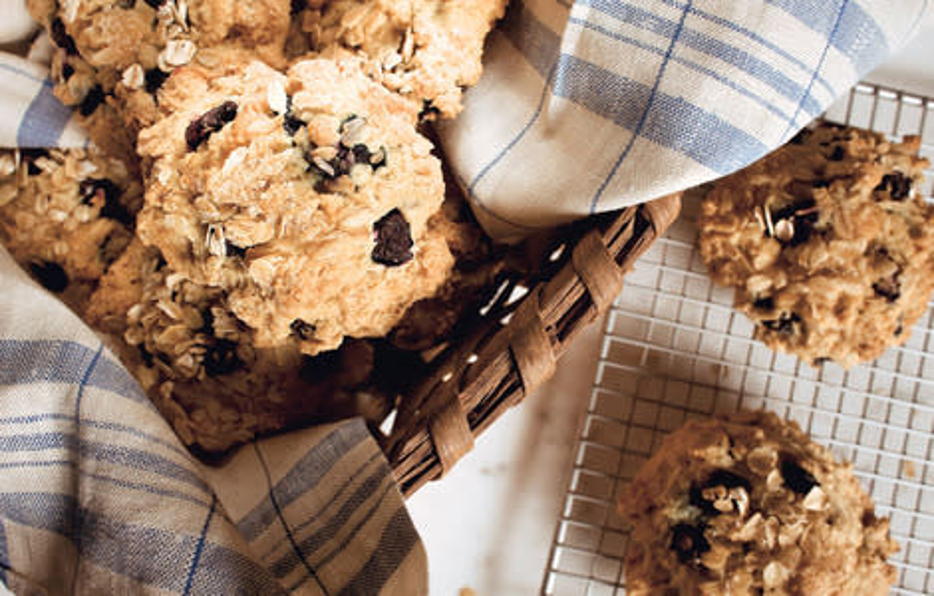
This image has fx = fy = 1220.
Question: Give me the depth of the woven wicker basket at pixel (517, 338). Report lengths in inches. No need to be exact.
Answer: 13 in

